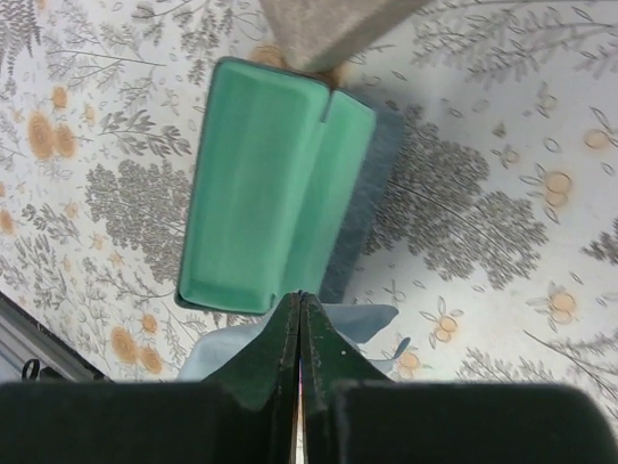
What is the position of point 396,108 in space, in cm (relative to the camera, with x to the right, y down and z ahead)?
(4.8, -6.7, 24.7)

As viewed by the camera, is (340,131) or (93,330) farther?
(93,330)

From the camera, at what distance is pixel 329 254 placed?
22.5 centimetres

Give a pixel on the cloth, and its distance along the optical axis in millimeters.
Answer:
(373, 320), 187 millimeters

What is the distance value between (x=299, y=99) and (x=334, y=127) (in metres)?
0.026

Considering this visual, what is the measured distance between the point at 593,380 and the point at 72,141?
0.437 meters

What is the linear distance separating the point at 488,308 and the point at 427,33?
0.148 meters

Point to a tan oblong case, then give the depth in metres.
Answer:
(345, 5), 0.214 metres

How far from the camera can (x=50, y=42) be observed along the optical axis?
394mm

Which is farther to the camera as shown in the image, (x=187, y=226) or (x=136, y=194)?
(x=136, y=194)

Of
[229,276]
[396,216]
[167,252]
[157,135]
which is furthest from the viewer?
[167,252]

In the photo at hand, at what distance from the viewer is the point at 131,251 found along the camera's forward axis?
397 millimetres

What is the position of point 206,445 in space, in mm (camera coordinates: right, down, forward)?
(-7, 15, 30)

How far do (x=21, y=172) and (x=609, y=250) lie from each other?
1.713 feet

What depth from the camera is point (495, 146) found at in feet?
0.737

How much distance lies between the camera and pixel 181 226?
35.5 cm

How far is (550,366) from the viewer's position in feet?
0.761

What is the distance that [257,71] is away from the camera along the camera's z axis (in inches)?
9.58

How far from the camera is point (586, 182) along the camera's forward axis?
20.7 cm
